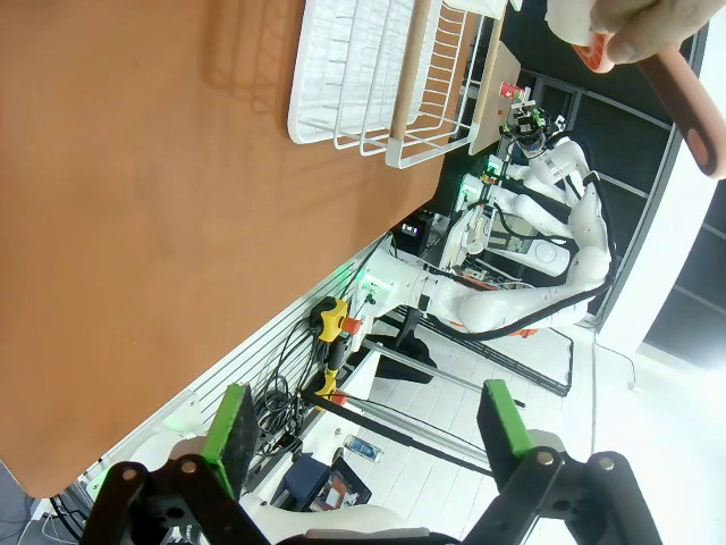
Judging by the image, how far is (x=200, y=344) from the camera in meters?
0.43

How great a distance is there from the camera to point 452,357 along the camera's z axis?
153.17 inches

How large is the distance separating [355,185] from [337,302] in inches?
14.44

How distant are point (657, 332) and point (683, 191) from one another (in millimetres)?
1895

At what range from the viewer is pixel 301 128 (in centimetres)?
44.6

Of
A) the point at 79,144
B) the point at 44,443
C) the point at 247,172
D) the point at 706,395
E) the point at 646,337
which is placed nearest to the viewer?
the point at 79,144

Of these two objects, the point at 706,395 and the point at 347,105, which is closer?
the point at 347,105

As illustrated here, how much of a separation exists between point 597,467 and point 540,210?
1.99 metres

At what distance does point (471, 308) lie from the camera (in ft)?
3.34

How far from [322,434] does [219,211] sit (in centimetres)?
95.2

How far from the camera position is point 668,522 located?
89.58 inches

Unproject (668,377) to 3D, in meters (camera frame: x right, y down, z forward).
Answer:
(3.598, 1.160, 3.780)

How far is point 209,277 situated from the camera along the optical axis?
0.41m

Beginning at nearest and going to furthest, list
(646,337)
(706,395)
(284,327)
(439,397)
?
(284,327)
(439,397)
(706,395)
(646,337)

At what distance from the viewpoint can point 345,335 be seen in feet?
3.42

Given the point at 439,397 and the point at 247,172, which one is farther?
the point at 439,397

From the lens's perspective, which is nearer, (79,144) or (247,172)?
(79,144)

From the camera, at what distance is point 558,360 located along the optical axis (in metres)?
4.04

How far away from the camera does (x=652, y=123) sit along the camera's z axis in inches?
139.10

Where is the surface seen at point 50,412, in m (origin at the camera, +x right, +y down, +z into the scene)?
(-0.255, 0.110, 0.254)

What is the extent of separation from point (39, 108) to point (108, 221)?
0.11 metres

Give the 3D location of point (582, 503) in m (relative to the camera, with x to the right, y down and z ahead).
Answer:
(0.061, 0.063, 0.091)

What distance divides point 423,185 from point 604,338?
4238 millimetres
